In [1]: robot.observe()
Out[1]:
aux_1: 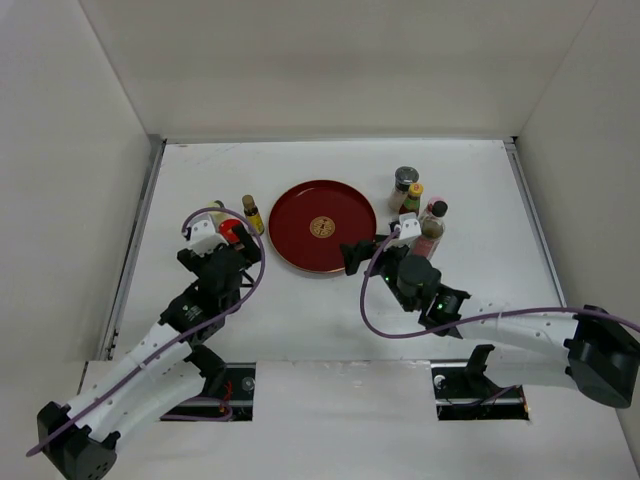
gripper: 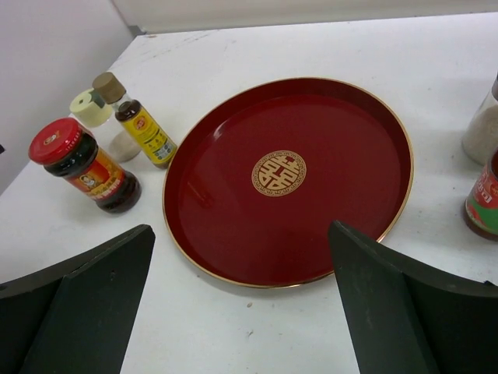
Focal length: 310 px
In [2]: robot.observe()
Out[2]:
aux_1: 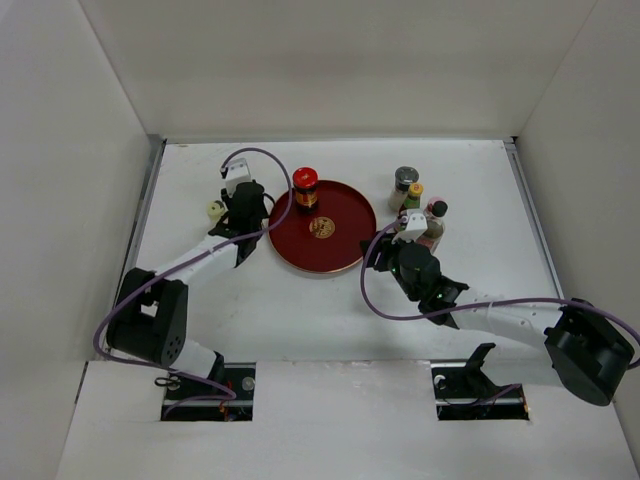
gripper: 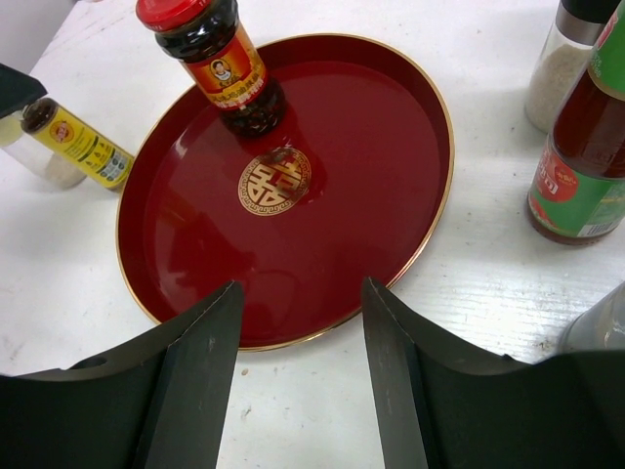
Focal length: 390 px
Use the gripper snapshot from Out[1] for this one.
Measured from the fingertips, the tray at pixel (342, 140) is 0.278m away.
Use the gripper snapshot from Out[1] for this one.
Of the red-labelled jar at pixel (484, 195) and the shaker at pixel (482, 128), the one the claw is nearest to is the red-labelled jar.
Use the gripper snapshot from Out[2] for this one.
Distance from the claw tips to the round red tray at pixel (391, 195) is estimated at 0.168m.
